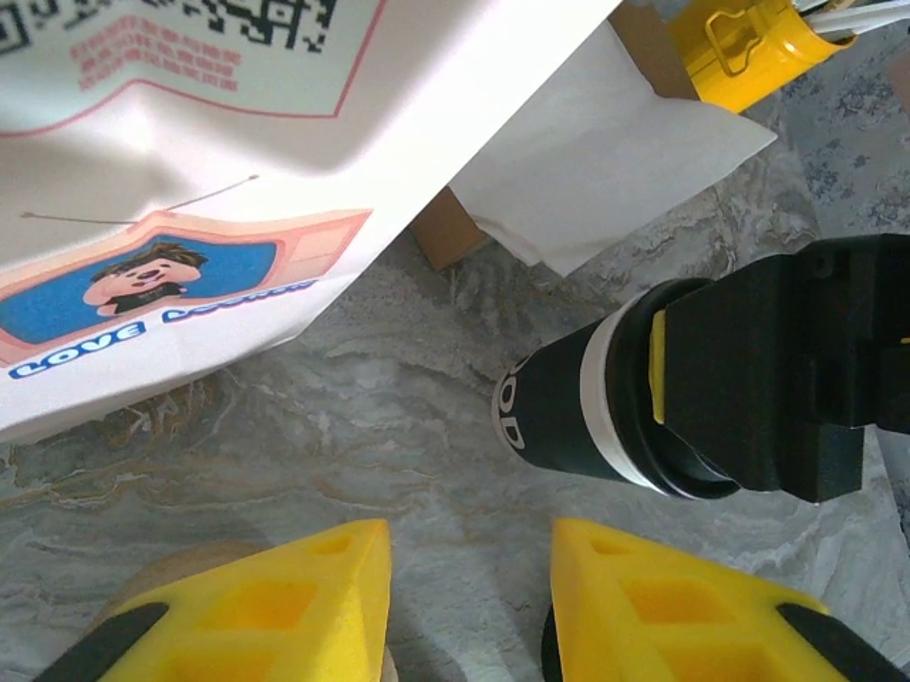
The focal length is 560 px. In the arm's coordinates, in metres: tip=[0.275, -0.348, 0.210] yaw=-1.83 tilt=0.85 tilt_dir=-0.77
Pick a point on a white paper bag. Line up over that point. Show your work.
White paper bag: at (186, 186)
Going straight down, the gripper lands at: (268, 514)
Gap right in the image ≈ -0.049 m
Gap up in the image ≈ 0.053 m
Image right, in the arm's axes = (cos(yaw), sin(yaw)) = (cos(-1.83), sin(-1.83)) = (-0.256, -0.967)
Image up, in the arm's axes = (-sin(yaw), cos(yaw)) = (0.967, -0.256)
Move = gap right × image right + gap up × image up = -0.049 × (-0.256, -0.967) + 0.053 × (0.967, -0.256) = (0.064, 0.034) m
Goal = tip + move = (0.275, -0.348) + (0.064, 0.034) = (0.339, -0.314) m
Length of the move = √(0.064² + 0.034²) = 0.072 m
Lined up before moving (within 0.02 m)? 0.072 ≥ 0.02, so no
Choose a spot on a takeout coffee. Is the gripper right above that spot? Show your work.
Takeout coffee: at (562, 412)
Going straight down, the gripper lands at: (268, 514)
Gap right in the image ≈ 0.106 m
Gap up in the image ≈ 0.045 m
Image right, in the arm's axes = (cos(yaw), sin(yaw)) = (cos(-1.83), sin(-1.83)) = (-0.256, -0.967)
Image up, in the arm's axes = (-sin(yaw), cos(yaw)) = (0.967, -0.256)
Move = gap right × image right + gap up × image up = 0.106 × (-0.256, -0.967) + 0.045 × (0.967, -0.256) = (0.016, -0.114) m
Goal = tip + move = (0.275, -0.348) + (0.016, -0.114) = (0.291, -0.462) m
Length of the move = √(0.016² + (-0.114)²) = 0.115 m
Lined up (within 0.02 m)? 0.115 ≥ 0.02, so no
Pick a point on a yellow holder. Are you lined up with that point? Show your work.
Yellow holder: at (754, 43)
Going straight down, the gripper lands at: (268, 514)
Gap right in the image ≈ 0.256 m
Gap up in the image ≈ 0.291 m
Image right, in the arm's axes = (cos(yaw), sin(yaw)) = (cos(-1.83), sin(-1.83)) = (-0.256, -0.967)
Image up, in the arm's axes = (-sin(yaw), cos(yaw)) = (0.967, -0.256)
Move = gap right × image right + gap up × image up = 0.256 × (-0.256, -0.967) + 0.291 × (0.967, -0.256) = (0.216, -0.322) m
Goal = tip + move = (0.275, -0.348) + (0.216, -0.322) = (0.491, -0.670) m
Length of the move = √(0.216² + (-0.322)²) = 0.388 m
Lined up (within 0.02 m)? 0.388 ≥ 0.02, so no
